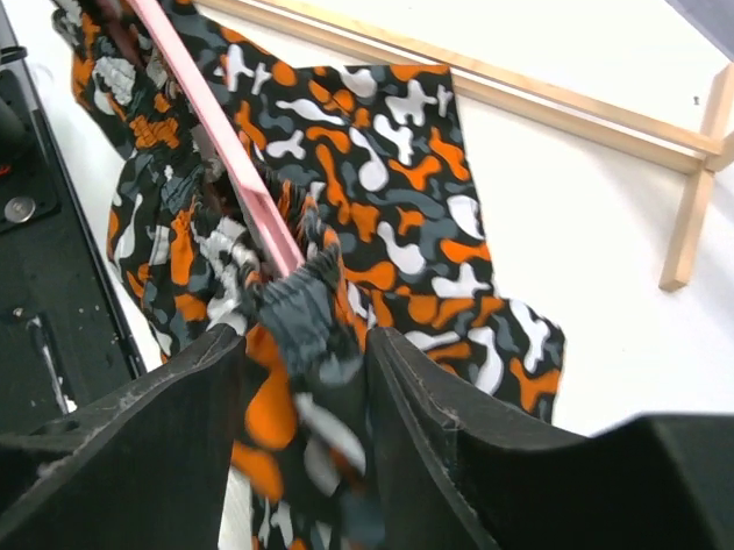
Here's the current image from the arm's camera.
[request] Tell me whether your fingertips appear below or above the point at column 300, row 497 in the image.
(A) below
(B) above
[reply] (B) above
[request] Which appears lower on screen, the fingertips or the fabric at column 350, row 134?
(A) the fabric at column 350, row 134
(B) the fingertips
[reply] (B) the fingertips
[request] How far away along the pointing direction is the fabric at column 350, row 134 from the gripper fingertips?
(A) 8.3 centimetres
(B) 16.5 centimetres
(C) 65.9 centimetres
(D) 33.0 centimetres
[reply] (D) 33.0 centimetres
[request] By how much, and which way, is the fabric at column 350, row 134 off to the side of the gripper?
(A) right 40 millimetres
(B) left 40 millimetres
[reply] (A) right 40 millimetres
